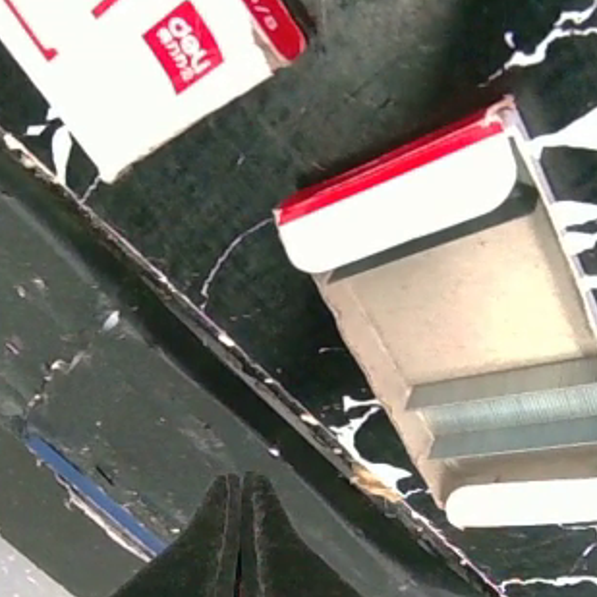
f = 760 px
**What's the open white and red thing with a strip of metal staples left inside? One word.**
Box

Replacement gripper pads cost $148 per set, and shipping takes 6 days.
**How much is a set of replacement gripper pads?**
A set of replacement gripper pads costs $148.

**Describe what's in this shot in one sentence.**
An open small cardboard box with some staples inside lies on a dark, white-veined surface, with part of a red and white package nearby and a dark gripper tip at the bottom edge.

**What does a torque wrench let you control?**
It lets you tighten a bolt or nut to a specific torque.

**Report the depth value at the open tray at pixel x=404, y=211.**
11.0 cm

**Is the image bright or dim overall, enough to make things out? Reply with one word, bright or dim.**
Bright

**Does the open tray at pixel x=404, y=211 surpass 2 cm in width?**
yes

